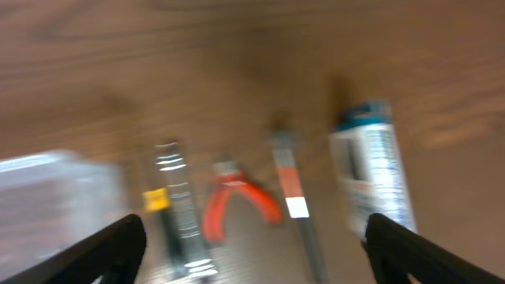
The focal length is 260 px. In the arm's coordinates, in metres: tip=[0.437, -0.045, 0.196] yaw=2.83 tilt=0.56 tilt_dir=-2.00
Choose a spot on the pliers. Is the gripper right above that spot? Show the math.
Pliers: at (232, 181)
Spot straight below the gripper: (237, 192)
Gap right in the image ≈ -0.007 m
Gap up in the image ≈ 0.014 m
Image right, in the arm's axes = (cos(yaw), sin(yaw)) = (cos(2.83), sin(2.83)) = (-0.952, 0.307)
Image up, in the arm's axes = (-sin(yaw), cos(yaw)) = (-0.307, -0.952)
Move = gap right · image right + gap up · image up = -0.007 · (-0.952, 0.307) + 0.014 · (-0.307, -0.952) = (0.002, -0.015) m
Target = tip + move = (0.437, -0.045) + (0.002, -0.015) = (0.439, -0.060) m
Distance to move = √(0.002² + (-0.015)²) = 0.015 m
Lined up (within 0.02 m)? 0.015 < 0.02, so yes
